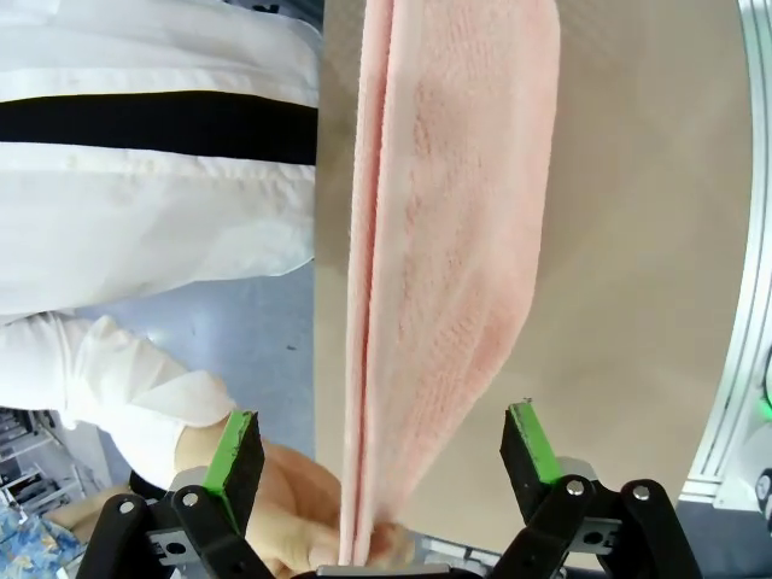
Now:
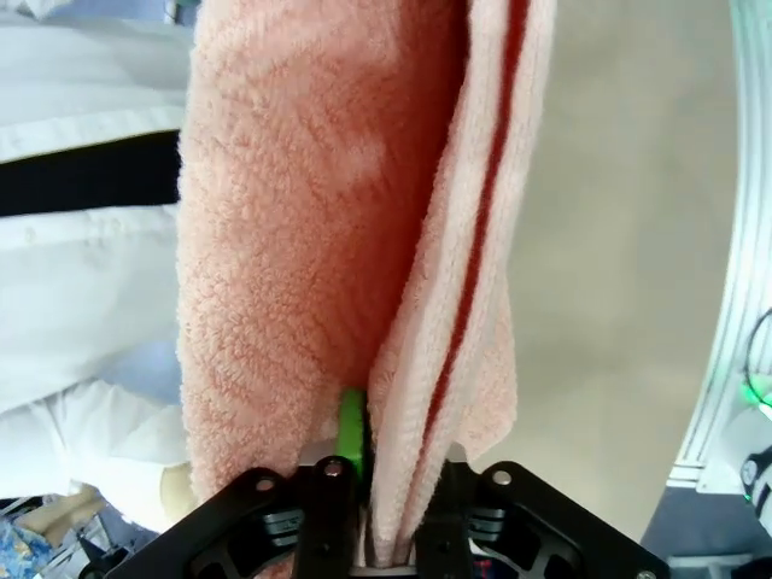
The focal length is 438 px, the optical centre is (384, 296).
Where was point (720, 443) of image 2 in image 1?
[738, 459]
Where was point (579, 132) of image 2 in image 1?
[595, 150]
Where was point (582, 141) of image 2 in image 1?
[597, 159]
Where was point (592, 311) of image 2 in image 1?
[607, 323]
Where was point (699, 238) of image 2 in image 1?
[711, 252]
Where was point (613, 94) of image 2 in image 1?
[627, 114]
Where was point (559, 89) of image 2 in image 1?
[575, 110]
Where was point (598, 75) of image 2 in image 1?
[613, 95]
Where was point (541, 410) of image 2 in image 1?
[557, 418]
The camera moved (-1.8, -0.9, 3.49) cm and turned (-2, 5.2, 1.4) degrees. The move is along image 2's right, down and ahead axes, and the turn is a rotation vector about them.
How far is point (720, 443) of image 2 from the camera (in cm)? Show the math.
In image 1: (738, 459)
Lens distortion: too large to triangulate
Depth ≈ 57.1 cm
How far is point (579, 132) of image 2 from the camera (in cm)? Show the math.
In image 1: (595, 150)
Lens distortion: too large to triangulate
Depth ≈ 44.1 cm
